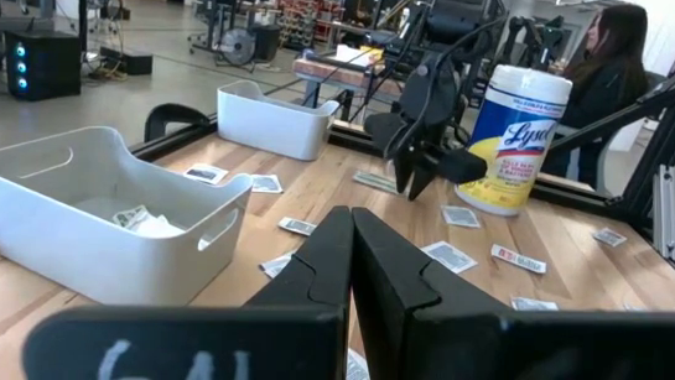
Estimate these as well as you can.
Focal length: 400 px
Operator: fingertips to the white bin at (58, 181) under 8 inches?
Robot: No
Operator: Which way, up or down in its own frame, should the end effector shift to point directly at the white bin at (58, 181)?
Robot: Down
